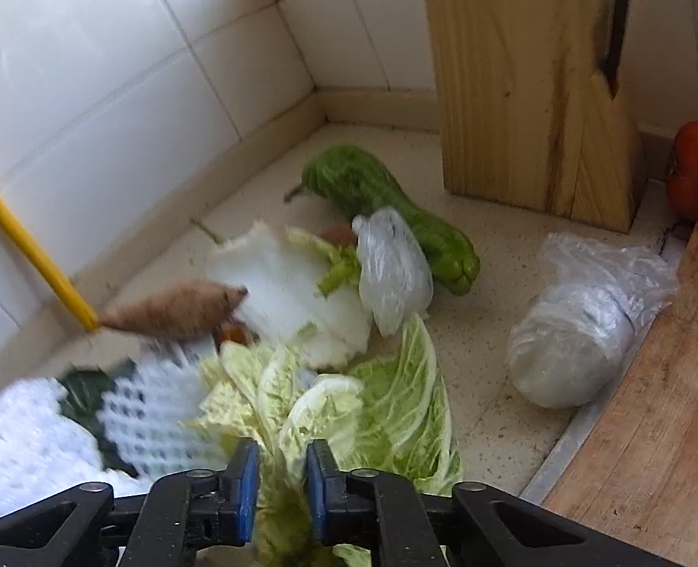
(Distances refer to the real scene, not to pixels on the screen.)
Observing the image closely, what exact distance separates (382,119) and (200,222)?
0.234 m

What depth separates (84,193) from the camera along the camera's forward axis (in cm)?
44.2

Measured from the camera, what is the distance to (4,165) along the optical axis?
14.80 inches

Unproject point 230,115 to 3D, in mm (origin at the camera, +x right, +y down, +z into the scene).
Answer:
(-130, -195, 530)

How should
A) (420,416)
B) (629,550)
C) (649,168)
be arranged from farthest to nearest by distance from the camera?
(649,168)
(420,416)
(629,550)

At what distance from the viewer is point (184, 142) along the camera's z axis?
503 millimetres

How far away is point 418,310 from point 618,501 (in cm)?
14.8

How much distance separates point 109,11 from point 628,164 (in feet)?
1.560

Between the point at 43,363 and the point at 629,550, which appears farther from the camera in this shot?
the point at 43,363

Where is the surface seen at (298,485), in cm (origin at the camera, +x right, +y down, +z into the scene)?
(-1.3, 5.5, 12.5)

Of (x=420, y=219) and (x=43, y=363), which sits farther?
(x=43, y=363)

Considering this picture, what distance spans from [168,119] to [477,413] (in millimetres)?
426

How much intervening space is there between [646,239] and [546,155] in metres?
0.090

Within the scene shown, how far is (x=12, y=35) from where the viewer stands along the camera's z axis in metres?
0.340

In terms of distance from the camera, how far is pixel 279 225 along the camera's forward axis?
45.6cm

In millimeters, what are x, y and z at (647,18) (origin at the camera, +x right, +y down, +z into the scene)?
(211, -188, 258)

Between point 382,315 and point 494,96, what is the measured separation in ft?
0.547

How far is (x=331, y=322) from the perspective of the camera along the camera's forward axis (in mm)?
303

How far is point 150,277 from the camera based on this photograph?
47.7 cm

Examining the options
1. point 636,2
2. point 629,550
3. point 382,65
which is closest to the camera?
point 629,550

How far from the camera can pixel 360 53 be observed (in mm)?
498

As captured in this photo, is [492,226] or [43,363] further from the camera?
[43,363]

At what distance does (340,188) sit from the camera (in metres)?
0.390
